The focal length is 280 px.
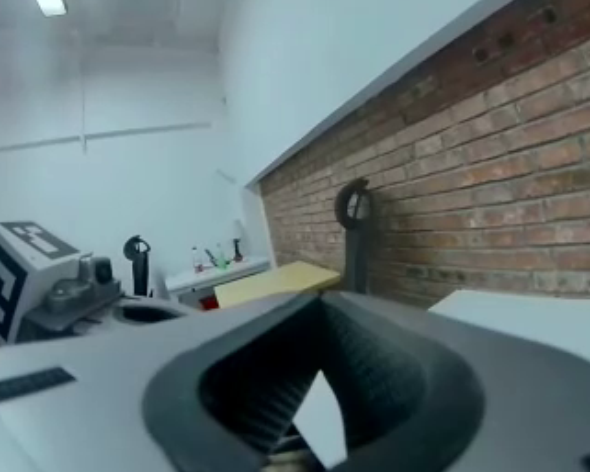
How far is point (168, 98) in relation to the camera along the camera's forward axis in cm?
228.4

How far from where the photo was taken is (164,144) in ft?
7.488

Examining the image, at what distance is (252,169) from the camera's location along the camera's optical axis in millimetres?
2060

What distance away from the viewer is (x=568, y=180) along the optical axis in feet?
1.326

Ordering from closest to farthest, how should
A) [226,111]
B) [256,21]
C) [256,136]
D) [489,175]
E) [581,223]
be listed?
[581,223] < [489,175] < [256,21] < [256,136] < [226,111]

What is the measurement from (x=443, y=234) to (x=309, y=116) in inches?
27.56

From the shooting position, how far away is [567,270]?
45.9cm

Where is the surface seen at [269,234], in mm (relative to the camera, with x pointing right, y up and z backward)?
(-231, 14, -2553)

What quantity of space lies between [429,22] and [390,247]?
78.1 centimetres

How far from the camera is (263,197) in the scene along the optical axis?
2.464 metres

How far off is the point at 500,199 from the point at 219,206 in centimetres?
224.6

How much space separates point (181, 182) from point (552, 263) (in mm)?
2484

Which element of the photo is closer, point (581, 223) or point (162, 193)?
point (581, 223)

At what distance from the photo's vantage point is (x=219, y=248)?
245.5 cm

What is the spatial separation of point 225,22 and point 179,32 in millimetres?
540

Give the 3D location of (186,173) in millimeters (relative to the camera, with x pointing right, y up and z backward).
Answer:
(-961, 513, -2364)

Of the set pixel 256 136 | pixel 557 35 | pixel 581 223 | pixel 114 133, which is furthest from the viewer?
pixel 114 133

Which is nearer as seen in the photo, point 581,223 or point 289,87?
point 581,223

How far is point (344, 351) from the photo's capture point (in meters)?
0.103

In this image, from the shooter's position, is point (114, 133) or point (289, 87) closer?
point (289, 87)

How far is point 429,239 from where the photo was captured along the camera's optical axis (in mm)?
837

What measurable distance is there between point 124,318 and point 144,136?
249.1 centimetres

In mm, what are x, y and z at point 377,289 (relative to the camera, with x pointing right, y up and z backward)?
(346, -236, -1180)
